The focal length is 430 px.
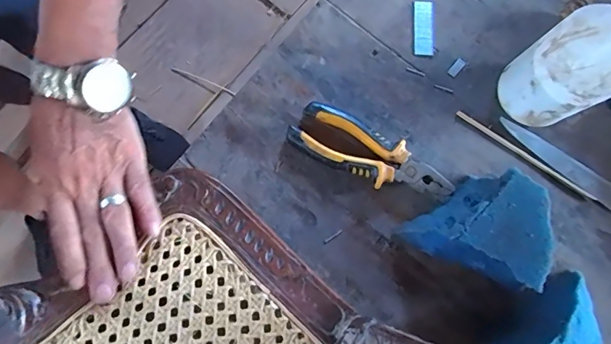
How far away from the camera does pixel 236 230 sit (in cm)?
37.0

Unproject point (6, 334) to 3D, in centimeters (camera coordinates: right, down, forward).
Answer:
(-24.5, 13.3, 34.8)

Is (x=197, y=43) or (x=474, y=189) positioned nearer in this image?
(x=474, y=189)

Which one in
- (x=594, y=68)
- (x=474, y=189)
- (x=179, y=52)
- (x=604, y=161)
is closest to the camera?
(x=594, y=68)

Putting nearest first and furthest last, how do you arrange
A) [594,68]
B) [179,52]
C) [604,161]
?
[594,68]
[604,161]
[179,52]

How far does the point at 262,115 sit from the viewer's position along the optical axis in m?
0.43

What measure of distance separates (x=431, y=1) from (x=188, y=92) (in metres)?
0.82

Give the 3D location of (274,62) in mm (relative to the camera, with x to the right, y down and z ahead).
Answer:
(-31, -111, 436)

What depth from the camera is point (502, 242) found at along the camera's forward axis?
14.51 inches

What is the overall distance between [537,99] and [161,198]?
346 mm

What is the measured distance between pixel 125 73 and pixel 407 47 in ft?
0.92

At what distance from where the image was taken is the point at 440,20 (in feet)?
1.50

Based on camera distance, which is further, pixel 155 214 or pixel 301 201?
pixel 301 201

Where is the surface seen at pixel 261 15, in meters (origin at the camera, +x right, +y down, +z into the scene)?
(-0.123, -0.439, 1.196)

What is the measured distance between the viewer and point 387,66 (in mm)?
446

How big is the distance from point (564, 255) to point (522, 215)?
0.285 feet

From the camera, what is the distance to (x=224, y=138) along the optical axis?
16.53 inches

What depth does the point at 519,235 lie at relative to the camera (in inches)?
14.62

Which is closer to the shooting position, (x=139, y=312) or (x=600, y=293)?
(x=139, y=312)

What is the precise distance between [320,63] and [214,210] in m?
0.19

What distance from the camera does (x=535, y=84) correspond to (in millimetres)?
379

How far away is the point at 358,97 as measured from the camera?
1.430ft

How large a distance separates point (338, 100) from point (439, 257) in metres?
0.18
